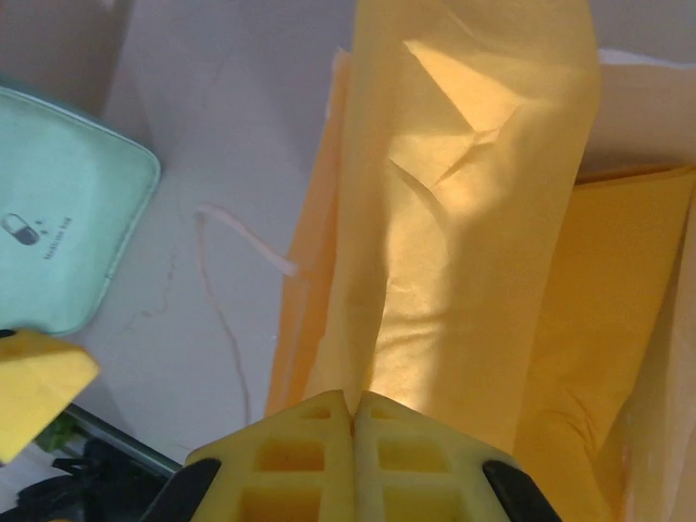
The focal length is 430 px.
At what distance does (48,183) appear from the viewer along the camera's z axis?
0.42 meters

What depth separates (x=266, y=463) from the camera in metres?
0.07

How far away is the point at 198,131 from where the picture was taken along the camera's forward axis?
0.52 meters

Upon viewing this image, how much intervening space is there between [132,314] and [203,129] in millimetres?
242

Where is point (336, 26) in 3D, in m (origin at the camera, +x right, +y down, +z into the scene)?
(-0.010, -0.250, 0.454)

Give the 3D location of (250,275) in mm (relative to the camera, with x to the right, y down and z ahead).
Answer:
(-102, 16, 456)

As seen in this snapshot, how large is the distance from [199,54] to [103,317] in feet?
1.16

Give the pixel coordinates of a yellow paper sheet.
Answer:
(468,218)

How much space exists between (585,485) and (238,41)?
54.9cm

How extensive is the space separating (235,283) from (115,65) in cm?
39.2

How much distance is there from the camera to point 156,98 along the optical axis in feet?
1.82

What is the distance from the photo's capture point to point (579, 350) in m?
0.28

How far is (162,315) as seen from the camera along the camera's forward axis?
50.0cm

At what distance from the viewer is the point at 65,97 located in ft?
2.03

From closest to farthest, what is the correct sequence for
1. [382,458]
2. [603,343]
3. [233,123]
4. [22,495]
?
[382,458], [603,343], [22,495], [233,123]

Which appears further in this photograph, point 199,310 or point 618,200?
point 199,310

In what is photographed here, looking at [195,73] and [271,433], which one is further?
[195,73]

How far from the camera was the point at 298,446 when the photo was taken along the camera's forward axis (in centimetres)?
7.2
